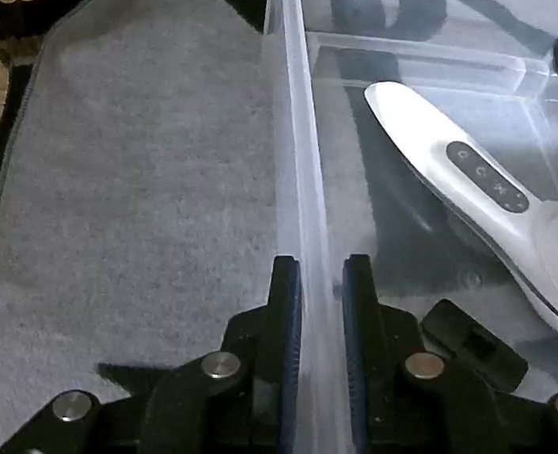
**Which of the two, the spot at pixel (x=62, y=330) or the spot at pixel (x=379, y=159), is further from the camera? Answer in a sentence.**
Of the spot at pixel (x=62, y=330) and the spot at pixel (x=379, y=159), the one with the larger depth is the spot at pixel (x=379, y=159).

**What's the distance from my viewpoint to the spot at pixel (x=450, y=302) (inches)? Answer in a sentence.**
Looking through the camera, the spot at pixel (x=450, y=302) is about 6.8 inches away.

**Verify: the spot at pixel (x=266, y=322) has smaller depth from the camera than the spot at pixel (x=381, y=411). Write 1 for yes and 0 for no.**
0

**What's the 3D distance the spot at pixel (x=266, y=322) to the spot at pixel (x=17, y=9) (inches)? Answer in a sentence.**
The distance from the spot at pixel (x=266, y=322) to the spot at pixel (x=17, y=9) is 7.5 inches.

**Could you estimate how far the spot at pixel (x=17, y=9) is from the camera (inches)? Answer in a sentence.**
Measured from the camera, the spot at pixel (x=17, y=9) is 7.4 inches away.

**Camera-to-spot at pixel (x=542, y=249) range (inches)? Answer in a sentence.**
From where the picture was taken, the spot at pixel (x=542, y=249) is about 6.4 inches away.

